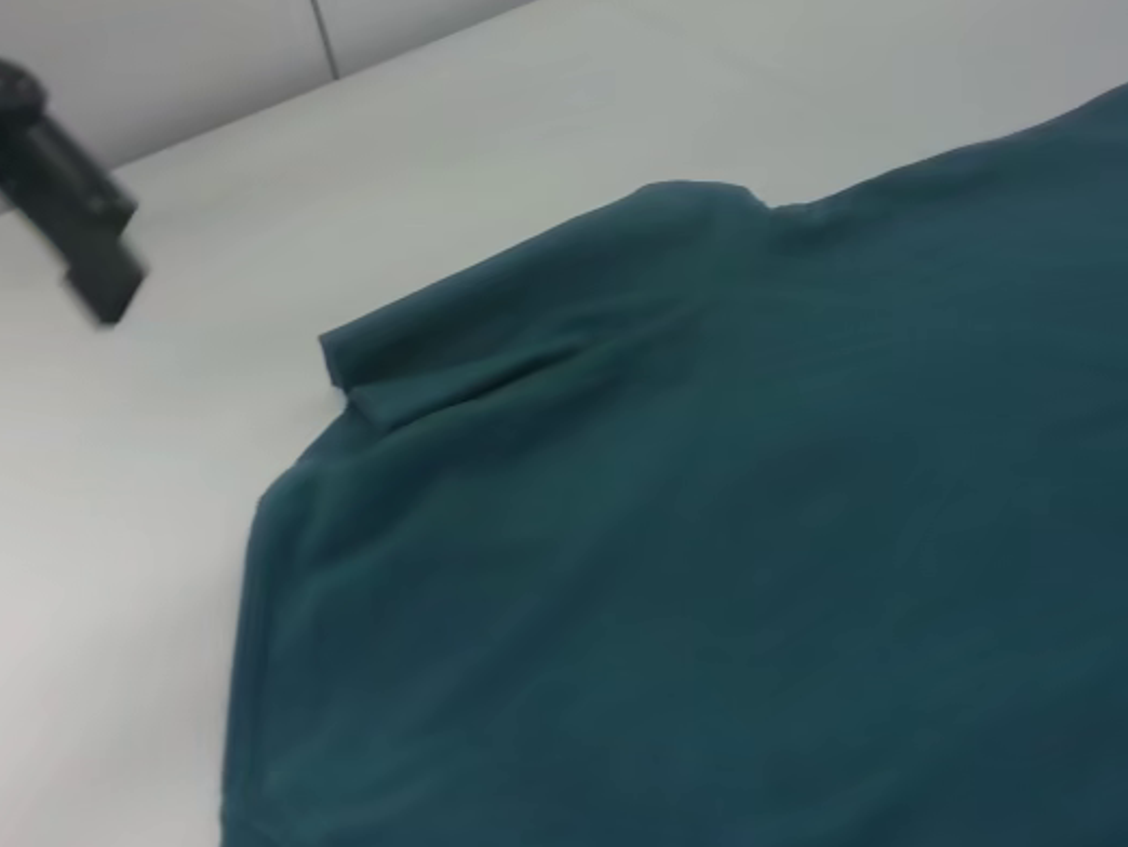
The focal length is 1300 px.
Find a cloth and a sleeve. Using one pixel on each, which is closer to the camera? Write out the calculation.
Cloth: pixel (709, 577), depth ≈ 41.6 cm
Sleeve: pixel (610, 269), depth ≈ 53.8 cm
Comparison: 41.6 < 53.8
Closer: cloth
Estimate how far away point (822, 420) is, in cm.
46.0
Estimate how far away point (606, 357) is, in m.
0.506
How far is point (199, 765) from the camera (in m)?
0.406
